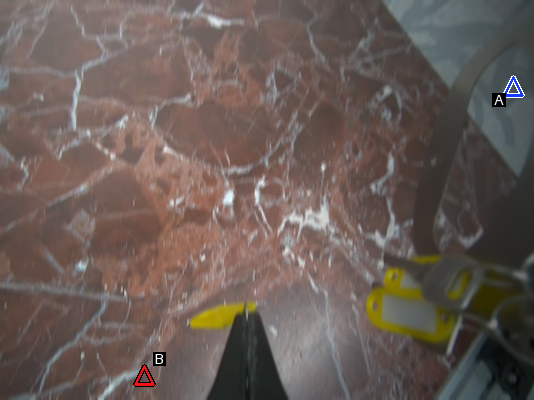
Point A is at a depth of 51.1 cm.
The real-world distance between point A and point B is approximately 79.3 cm.
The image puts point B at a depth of 21.1 cm.
